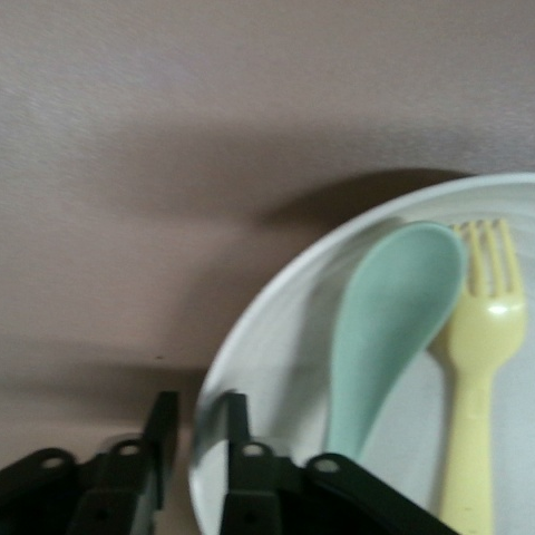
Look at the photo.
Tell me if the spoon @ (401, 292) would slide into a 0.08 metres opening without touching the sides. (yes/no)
Yes
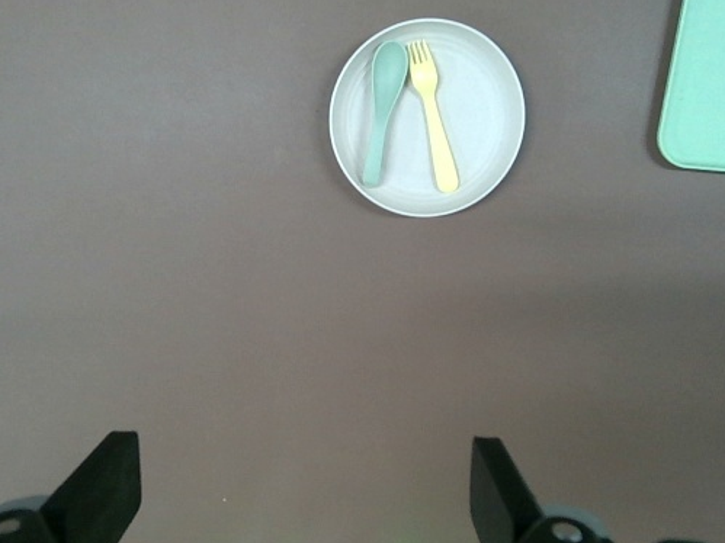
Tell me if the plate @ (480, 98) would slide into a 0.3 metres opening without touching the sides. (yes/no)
Yes
